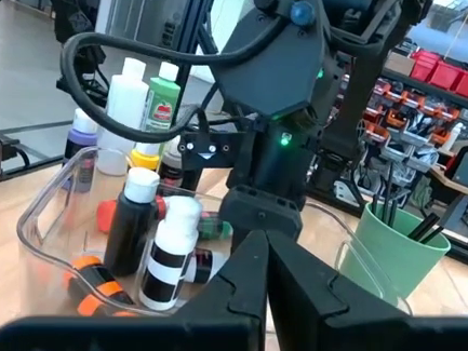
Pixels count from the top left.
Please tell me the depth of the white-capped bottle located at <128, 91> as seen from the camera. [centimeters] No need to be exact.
46
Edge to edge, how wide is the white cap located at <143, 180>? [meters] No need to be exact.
0.03
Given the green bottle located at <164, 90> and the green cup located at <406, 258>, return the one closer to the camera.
green cup
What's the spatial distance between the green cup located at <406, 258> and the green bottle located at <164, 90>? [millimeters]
406
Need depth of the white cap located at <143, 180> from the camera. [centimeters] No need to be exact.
30
